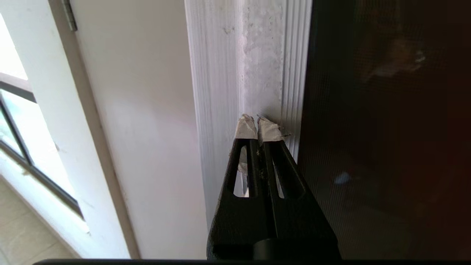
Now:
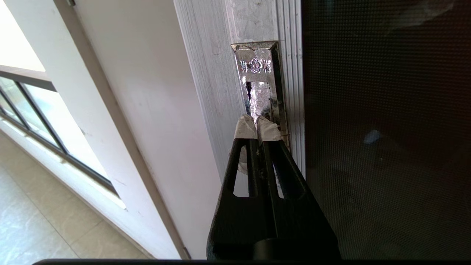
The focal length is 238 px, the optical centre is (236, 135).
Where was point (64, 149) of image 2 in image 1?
[29, 160]
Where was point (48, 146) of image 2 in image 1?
[10, 154]
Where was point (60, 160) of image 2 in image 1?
[22, 171]
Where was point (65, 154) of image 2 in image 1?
[29, 165]
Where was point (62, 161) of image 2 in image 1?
[24, 172]
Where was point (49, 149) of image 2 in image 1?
[11, 158]
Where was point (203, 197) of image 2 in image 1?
[176, 230]
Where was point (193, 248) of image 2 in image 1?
out of view
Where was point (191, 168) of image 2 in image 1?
[168, 200]
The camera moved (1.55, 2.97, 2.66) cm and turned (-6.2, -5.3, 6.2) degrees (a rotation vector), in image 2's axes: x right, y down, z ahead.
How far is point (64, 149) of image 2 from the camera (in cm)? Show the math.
Same point in image 1: (29, 160)
Lens distortion: small
Corrected for the turn = (29, 160) rotated by (6.2, 5.3, -6.2) degrees = (69, 153)
Parallax in x = 69 − 64 = 5 px, too small to triangulate
Depth by eye ≈ 192.3 cm
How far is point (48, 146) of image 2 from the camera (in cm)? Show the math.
Same point in image 1: (10, 154)
Lens distortion: small
Corrected for the turn = (10, 154) rotated by (6.2, 5.3, -6.2) degrees = (52, 149)
Parallax in x = 52 − 48 = 4 px, too small to triangulate
Depth by eye ≈ 216.3 cm
